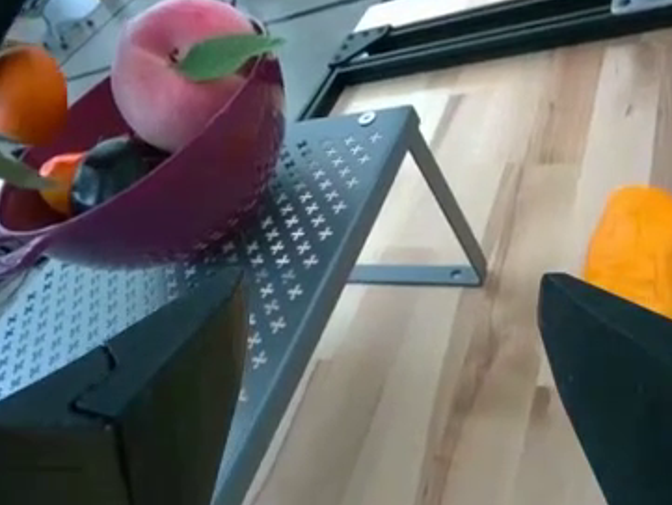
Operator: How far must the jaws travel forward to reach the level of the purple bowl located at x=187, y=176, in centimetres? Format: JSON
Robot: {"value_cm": 12.0}
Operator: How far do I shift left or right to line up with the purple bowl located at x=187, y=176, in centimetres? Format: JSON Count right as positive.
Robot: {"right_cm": -6.9}
